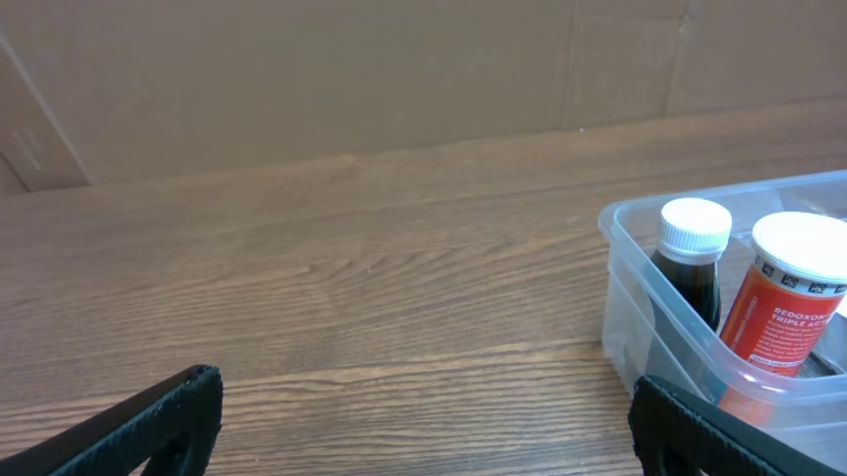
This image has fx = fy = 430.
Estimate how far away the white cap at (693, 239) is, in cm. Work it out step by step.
Physical span ≈ 3.2 cm
Endpoints: (692, 265), (697, 199)
Span in the image = sqrt((697 - 692)^2 + (265 - 199)^2) = 66 px
Distance from the camera = focal length * physical span / span in the image = 430 * 3.2 / 66 = 20.8 cm
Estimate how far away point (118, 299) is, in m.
0.376
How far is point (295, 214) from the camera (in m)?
0.470
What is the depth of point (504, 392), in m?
0.263
